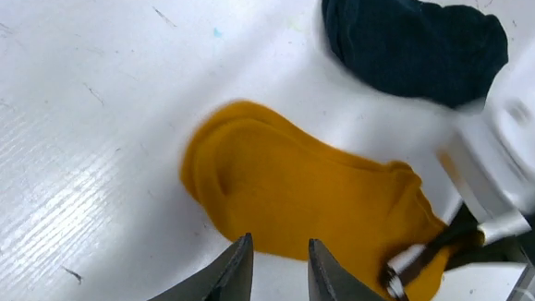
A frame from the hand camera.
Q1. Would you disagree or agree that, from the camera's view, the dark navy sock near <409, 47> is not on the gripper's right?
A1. disagree

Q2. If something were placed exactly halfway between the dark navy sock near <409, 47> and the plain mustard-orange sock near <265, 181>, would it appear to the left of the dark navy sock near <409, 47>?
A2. yes

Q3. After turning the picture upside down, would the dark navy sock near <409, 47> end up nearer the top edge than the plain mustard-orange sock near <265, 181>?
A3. no

